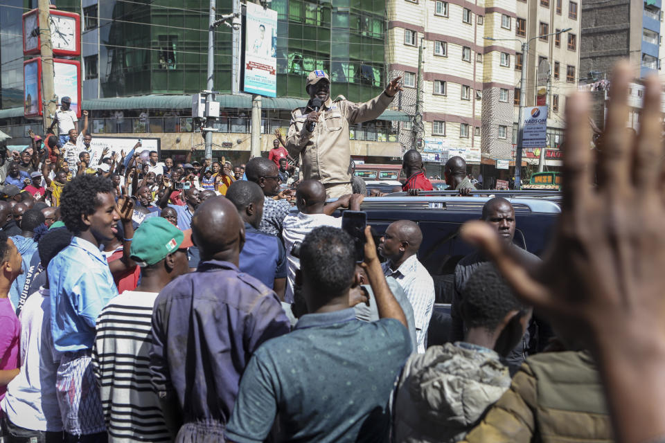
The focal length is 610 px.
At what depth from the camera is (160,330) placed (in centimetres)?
269

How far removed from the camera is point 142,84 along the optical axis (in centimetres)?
3581

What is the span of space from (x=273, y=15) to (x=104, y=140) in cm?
847

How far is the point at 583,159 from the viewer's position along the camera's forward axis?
876 mm

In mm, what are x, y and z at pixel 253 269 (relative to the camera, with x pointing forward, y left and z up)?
(3705, 481, -295)

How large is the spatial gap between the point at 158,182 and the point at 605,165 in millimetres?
12290

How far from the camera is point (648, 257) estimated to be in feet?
2.81

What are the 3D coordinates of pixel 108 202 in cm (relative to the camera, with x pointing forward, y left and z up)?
(382, 141, 12)

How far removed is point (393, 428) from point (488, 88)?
45687mm

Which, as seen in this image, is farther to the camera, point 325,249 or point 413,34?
point 413,34

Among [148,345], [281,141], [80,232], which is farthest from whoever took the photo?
[281,141]

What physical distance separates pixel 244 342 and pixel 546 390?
1.25m

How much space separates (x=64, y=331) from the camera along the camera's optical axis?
131 inches

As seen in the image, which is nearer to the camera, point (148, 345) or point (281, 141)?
point (148, 345)

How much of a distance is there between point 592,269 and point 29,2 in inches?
1968

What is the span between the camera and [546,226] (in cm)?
431

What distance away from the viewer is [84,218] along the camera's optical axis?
3725 mm

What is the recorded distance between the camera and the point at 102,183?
389 centimetres

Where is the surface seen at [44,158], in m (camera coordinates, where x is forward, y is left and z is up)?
(12.64, 6.01, 1.32)

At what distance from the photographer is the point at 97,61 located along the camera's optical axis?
3872cm

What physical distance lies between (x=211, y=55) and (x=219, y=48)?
15028 millimetres

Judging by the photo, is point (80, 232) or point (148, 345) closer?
point (148, 345)

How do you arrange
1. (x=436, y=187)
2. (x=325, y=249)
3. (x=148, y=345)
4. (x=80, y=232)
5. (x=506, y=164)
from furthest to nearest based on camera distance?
(x=506, y=164) > (x=436, y=187) > (x=80, y=232) > (x=148, y=345) > (x=325, y=249)
